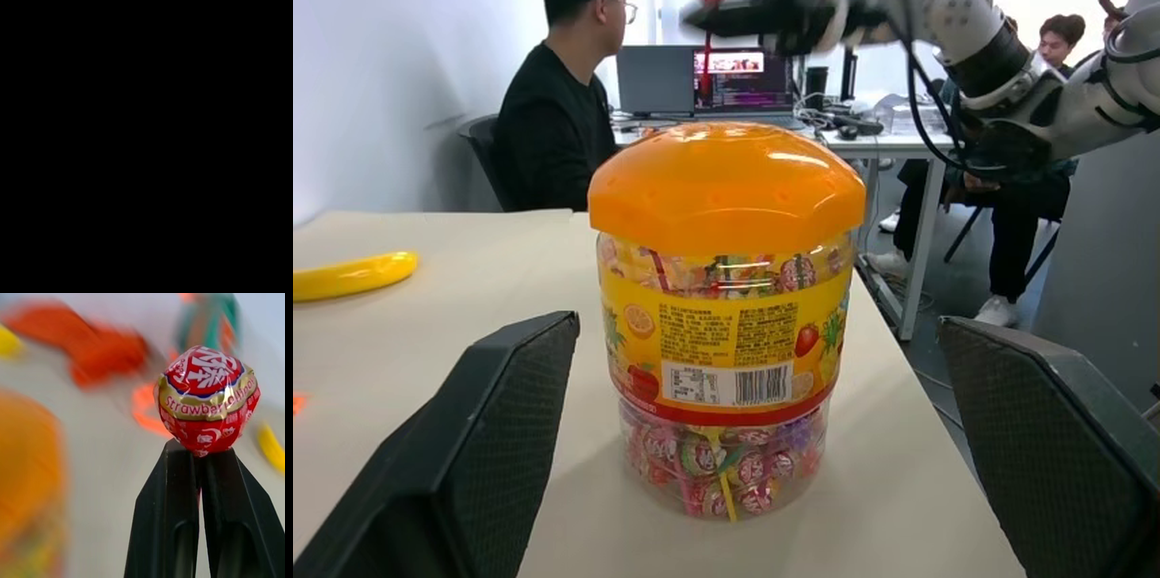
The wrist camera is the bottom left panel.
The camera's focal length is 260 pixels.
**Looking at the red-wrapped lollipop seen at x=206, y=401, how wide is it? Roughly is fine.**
3 centimeters, roughly.

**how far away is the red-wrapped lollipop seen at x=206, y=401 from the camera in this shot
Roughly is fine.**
Looks like 7 centimeters.

